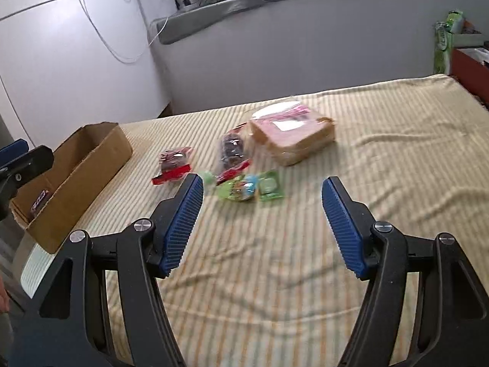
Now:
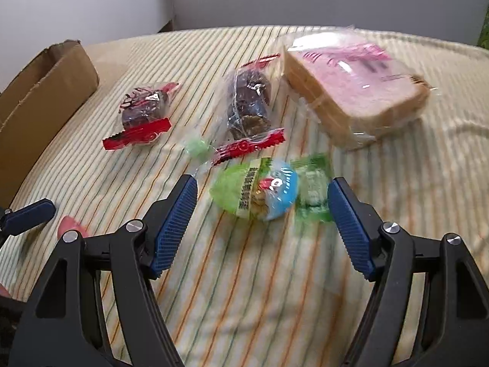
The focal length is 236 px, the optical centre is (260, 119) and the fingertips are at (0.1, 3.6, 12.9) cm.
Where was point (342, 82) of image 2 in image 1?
[277, 131]
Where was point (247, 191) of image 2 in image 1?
[233, 188]
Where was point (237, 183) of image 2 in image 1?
[228, 187]
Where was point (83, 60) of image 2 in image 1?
[121, 135]
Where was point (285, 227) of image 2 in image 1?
[254, 204]
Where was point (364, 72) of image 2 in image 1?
[292, 123]
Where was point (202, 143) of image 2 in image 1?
[209, 174]
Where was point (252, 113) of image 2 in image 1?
[233, 155]
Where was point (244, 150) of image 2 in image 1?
[231, 174]
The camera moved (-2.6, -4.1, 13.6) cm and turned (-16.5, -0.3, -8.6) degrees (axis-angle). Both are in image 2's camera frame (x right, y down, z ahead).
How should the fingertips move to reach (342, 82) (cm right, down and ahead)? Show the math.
Match in image 1: (277, 131)
Lens distortion: small
With the camera's turn undone = (277, 131) rotated by (16.5, 0.3, 8.6) degrees = (282, 65)
Disparity in x = 282 - 342 = -60 px
Pixels from centre = 282 - 260 = 22 px
Depth = (focal length * move right - pixels from centre * move ahead) / disparity = (236 * (-2.6) - 22 * 13.6) / (-60) = (-613.6 - 299.2) / (-60) = -912.8 / (-60) = 15.2 cm
Right of the camera: about 5.6 cm
Down from the camera: about -2.5 cm
Offset = (right, down, depth) - fingertips = (5.6, -2.5, 15.2) - (0.1, 3.6, 12.9) = (5.5, -6.1, 2.3) cm
Between the fingers? no
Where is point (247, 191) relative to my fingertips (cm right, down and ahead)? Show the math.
Match in image 1: (233, 188)
Lens distortion: small
With the camera's turn undone = (233, 188) rotated by (16.5, 0.3, 8.6) degrees = (231, 114)
Disparity in y = 114 - 191 = -77 px
Pixels from centre = 114 - 119 = -5 px
Depth = (focal length * move down - pixels from centre * move ahead) / disparity = (236 * (-4.1) - (-5) * 13.6) / (-77) = (-967.6 - (-68)) / (-77) = -899.6 / (-77) = 11.7 cm
Right of the camera = (x - centre x) * depth / focal length = (247 - 260) * 11.7 / 236 = -0.6 cm
Down from the camera = (y - centre y) * depth / focal length = (191 - 119) * 11.7 / 236 = 3.6 cm
Offset = (right, down, depth) - fingertips = (-0.6, 3.6, 11.7) - (0.1, 3.6, 12.9) = (-0.7, 0.0, -1.2) cm
Between the fingers? yes
